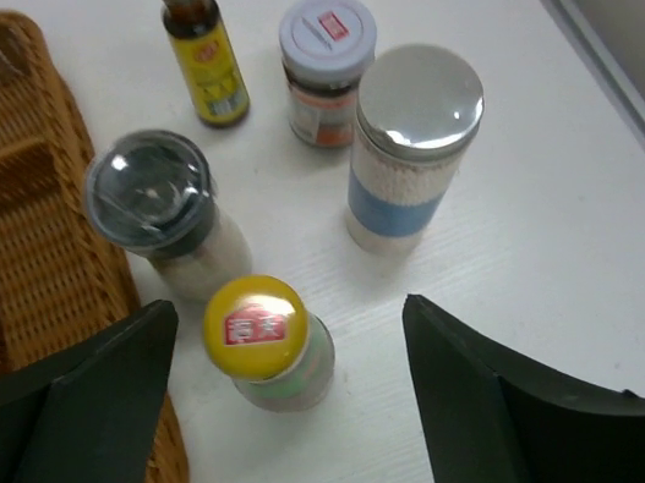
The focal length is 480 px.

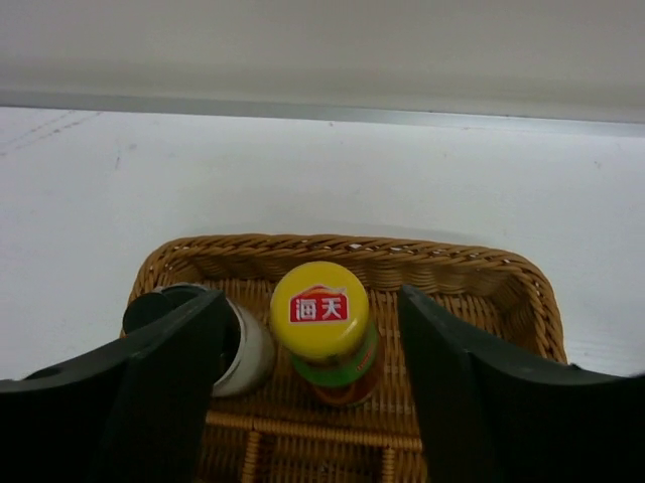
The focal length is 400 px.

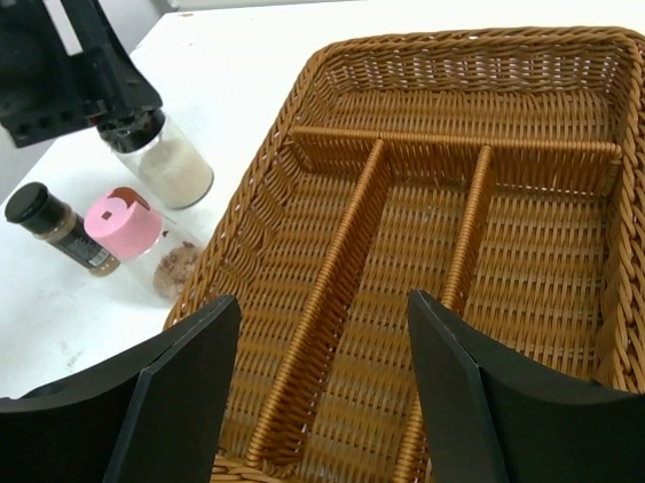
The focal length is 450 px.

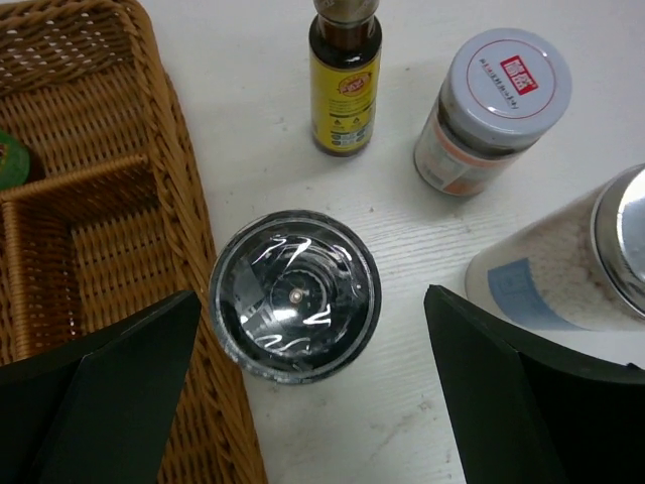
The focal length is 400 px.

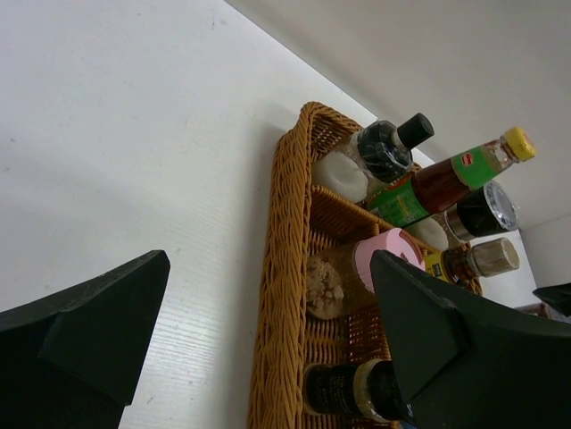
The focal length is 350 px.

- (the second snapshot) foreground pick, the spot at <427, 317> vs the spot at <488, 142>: spot at <427, 317>
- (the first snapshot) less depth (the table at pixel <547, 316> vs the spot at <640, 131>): table at pixel <547, 316>
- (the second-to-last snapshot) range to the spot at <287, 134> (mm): 297
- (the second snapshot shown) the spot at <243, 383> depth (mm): 263
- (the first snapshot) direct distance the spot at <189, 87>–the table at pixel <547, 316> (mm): 300
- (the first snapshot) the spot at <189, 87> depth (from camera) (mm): 344
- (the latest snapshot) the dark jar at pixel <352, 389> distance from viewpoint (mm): 234
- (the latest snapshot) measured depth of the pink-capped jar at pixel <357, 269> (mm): 276
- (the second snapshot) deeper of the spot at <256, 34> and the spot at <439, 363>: spot at <256, 34>
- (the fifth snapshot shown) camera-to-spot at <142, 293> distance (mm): 124
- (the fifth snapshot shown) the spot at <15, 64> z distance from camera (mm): 268
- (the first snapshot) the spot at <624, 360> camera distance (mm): 326
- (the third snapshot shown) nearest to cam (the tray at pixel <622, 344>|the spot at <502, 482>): spot at <502, 482>
